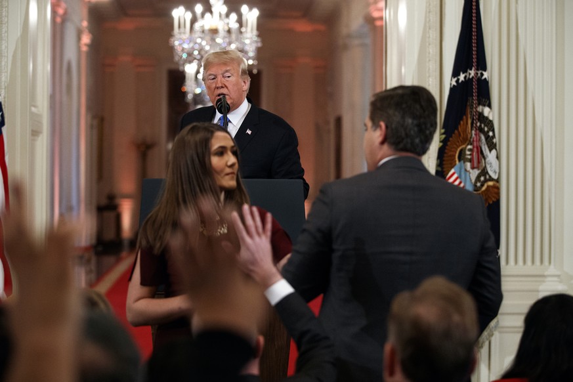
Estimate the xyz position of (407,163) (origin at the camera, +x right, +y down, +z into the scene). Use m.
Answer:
(0.40, -0.09, 2.45)

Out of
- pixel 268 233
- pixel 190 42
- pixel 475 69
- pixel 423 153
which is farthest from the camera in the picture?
pixel 190 42

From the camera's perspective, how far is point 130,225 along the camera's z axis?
1719 cm

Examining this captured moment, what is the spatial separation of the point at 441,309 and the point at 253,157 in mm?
2917

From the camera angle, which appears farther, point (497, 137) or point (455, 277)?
point (497, 137)

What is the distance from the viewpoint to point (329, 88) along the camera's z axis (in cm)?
1697

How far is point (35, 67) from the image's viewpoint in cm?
591

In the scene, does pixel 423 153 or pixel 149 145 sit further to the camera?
pixel 149 145

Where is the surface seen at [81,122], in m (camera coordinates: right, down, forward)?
(-3.89, -1.30, 14.14)

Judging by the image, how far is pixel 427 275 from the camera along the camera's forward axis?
2.41 meters

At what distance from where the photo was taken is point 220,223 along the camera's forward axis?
2.83m

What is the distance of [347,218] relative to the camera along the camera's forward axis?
7.81ft

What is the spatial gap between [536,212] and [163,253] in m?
3.29

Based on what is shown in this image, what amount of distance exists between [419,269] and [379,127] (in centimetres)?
48

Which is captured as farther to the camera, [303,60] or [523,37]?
[303,60]

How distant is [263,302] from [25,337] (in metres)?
0.59

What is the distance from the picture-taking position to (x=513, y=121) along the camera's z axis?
5223 millimetres

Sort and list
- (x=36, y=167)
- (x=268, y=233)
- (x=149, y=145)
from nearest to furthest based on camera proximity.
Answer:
(x=268, y=233) → (x=36, y=167) → (x=149, y=145)

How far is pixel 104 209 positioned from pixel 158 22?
4.55 meters

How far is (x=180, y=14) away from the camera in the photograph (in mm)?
11211

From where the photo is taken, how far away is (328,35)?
56.2 ft

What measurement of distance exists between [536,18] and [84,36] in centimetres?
1091

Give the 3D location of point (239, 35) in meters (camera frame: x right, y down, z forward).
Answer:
(-0.74, -2.44, 11.68)
